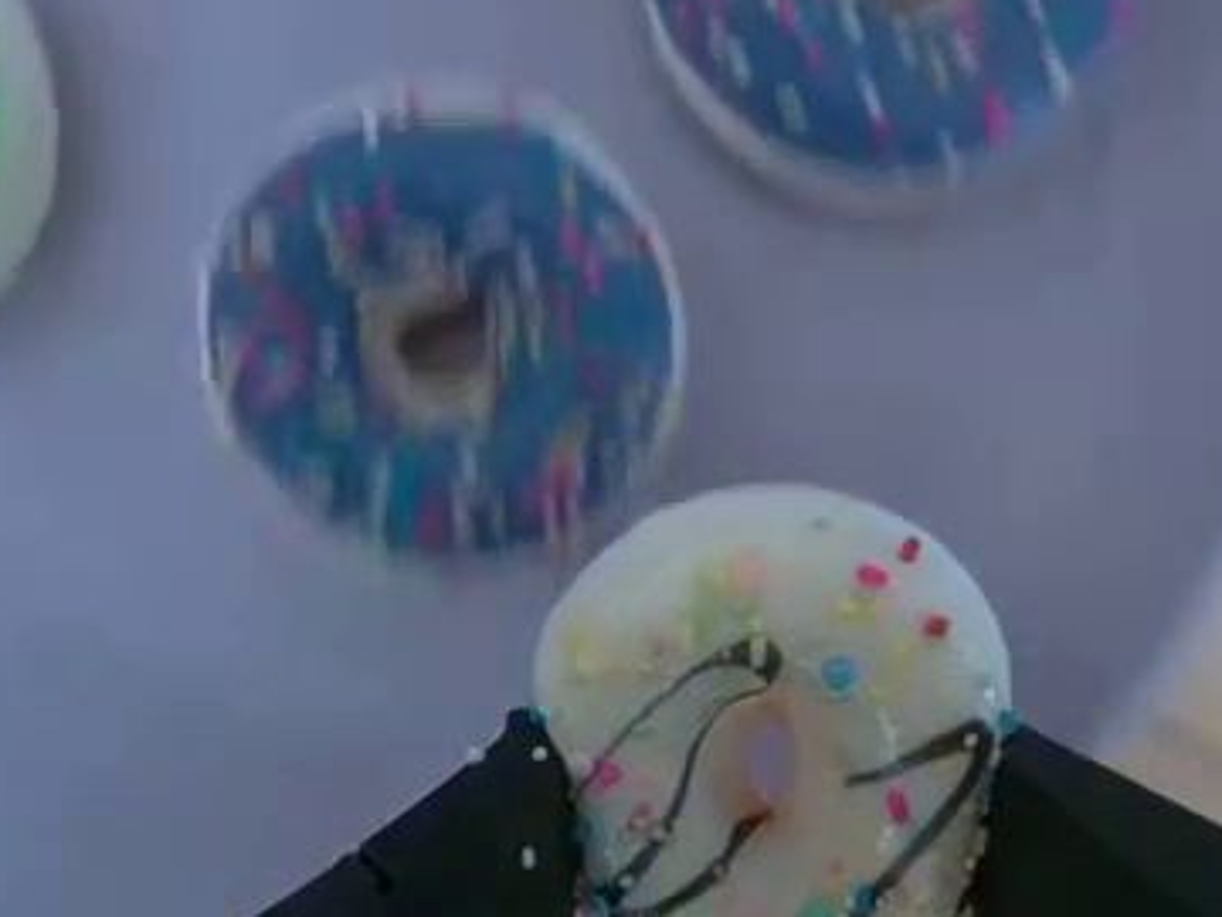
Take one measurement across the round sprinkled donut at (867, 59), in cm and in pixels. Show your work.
Real span ≈ 4.0 cm
Edge pixels: (673, 78), (1074, 78)
Span in the image = 1074 − 673 = 401 px
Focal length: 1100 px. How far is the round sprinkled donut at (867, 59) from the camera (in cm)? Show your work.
Depth = focal length × real span ÷ span in the image = 1100 × 4.0 ÷ 401 = 11.0 cm
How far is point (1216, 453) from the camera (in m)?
0.12
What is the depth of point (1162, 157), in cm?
11.2
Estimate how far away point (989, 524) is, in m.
0.12
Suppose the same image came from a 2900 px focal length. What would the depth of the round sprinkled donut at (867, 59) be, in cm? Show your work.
Depth = focal length × real span ÷ span in the image = 2900 × 4.0 ÷ 401 = 28.9 cm
